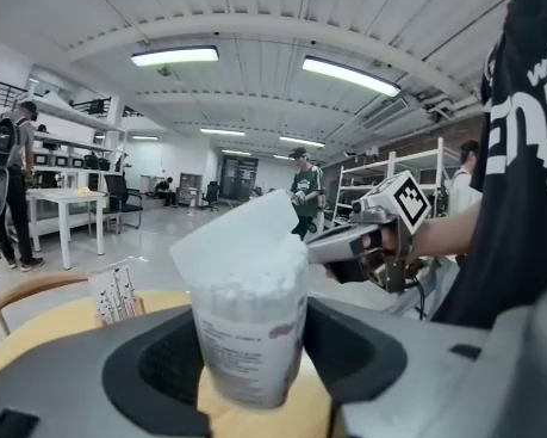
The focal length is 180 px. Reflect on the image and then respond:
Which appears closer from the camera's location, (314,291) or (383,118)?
(314,291)

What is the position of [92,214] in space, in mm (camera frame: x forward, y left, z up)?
(2162, 3025, 63)

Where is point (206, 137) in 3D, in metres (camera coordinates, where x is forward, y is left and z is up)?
(4.993, 2.018, 2.513)

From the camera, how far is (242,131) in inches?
181.95

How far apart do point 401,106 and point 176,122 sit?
5568 millimetres

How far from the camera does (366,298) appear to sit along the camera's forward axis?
206.4cm

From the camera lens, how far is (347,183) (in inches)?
184.85

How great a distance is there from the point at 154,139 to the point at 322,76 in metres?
5.209

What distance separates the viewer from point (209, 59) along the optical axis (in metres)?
1.615

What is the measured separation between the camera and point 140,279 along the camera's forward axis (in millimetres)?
1498

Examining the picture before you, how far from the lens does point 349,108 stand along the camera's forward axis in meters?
3.139

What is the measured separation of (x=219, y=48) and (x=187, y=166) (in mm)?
3846

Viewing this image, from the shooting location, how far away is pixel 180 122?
15.216 feet

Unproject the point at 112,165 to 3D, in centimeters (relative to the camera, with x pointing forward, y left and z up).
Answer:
(267.2, 316.6, 106.9)

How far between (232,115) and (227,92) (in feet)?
3.731

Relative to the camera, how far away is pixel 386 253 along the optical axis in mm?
244

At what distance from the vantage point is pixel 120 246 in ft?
6.571

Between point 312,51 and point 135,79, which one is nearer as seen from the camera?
point 312,51

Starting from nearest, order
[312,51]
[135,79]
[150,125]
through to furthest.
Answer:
1. [312,51]
2. [135,79]
3. [150,125]

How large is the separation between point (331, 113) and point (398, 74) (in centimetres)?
171.4

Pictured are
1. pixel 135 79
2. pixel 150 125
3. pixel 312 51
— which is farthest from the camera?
pixel 150 125

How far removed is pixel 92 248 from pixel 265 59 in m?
3.571

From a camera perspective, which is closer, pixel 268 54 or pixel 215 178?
pixel 268 54
